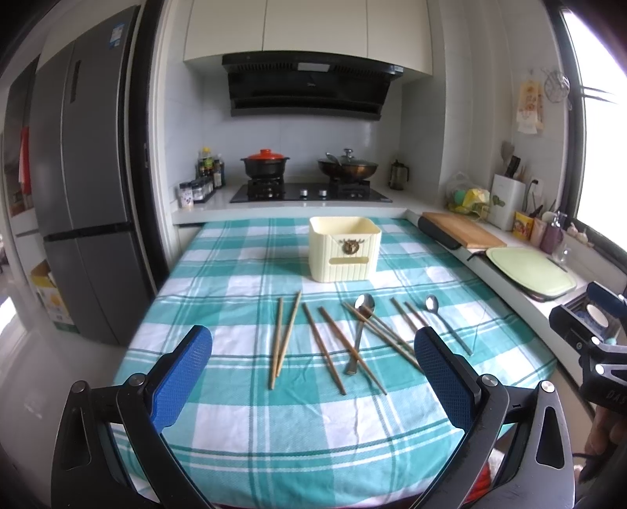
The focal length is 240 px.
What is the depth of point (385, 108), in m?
1.305
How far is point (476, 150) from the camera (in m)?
0.944
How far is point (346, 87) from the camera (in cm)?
108.5
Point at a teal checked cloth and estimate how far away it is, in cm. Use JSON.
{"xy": [299, 444], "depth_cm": 23.9}
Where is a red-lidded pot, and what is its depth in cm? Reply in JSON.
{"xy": [264, 165], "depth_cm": 108.4}
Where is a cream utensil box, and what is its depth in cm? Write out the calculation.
Location: (343, 244)
Endpoints: (309, 249), (379, 249)
Size in pixels = 379 − 309 = 70 px
True size ≈ 16.6 cm
Depth = focal length × true size ÷ size in pixels = 240 × 16.6 ÷ 70 = 56.9 cm
